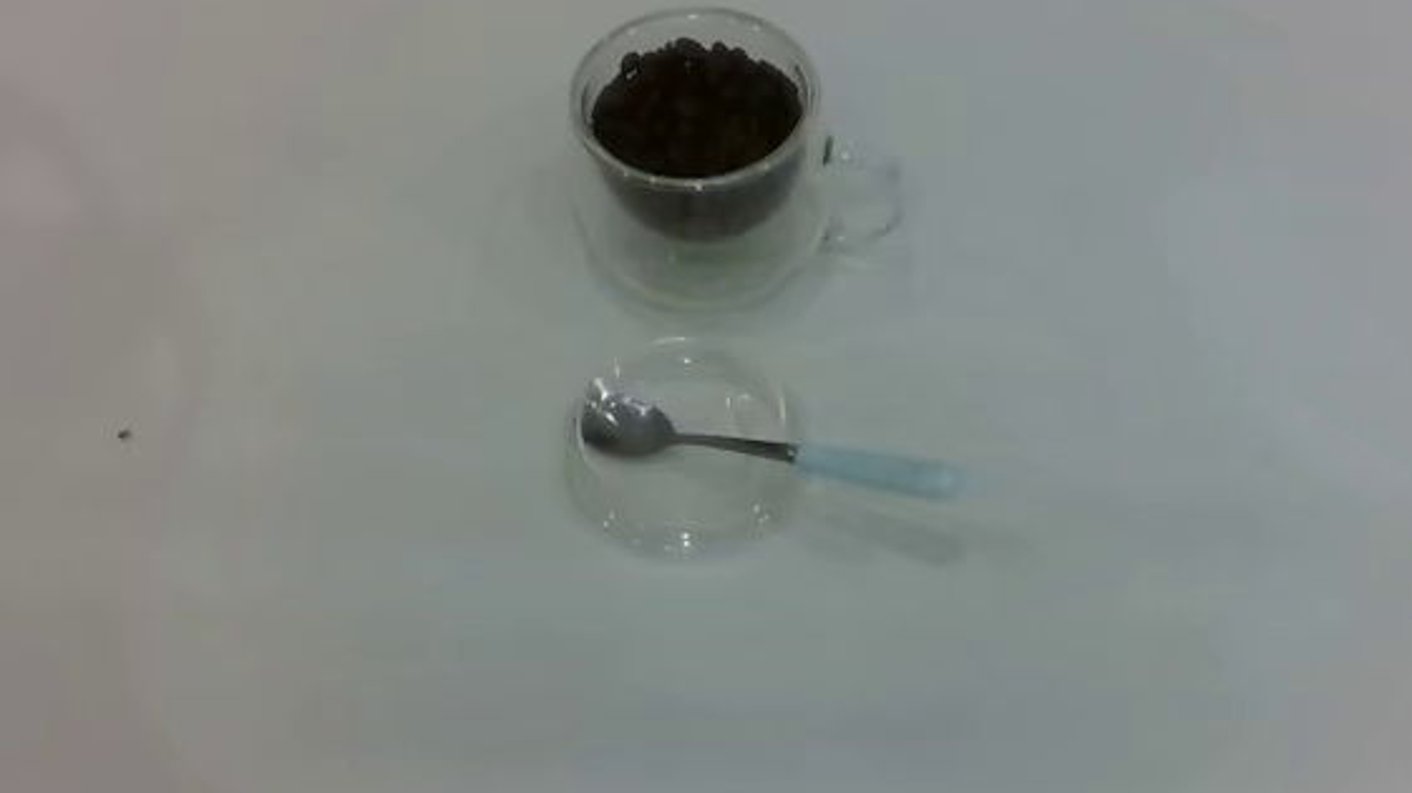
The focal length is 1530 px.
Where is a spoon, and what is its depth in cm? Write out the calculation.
Location: (622, 424)
Opposite edges: (583, 412), (941, 498)
Size in pixels = √((941 - 583)² + (498 - 412)²) = 368 px
Actual size ≈ 13.2 cm
Distance = focal length × actual size / size in pixels = 1530 × 13.2 / 368 = 54.9 cm
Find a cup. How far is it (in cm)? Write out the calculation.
Location: (690, 242)
Opposite edges: (648, 16), (782, 284)
Size in pixels = √((782 - 648)² + (284 - 16)²) = 300 px
Actual size ≈ 10.8 cm
Distance = focal length × actual size / size in pixels = 1530 × 10.8 / 300 = 55.1 cm
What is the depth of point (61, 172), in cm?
61.1
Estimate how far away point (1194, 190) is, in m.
0.609
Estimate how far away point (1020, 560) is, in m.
0.528
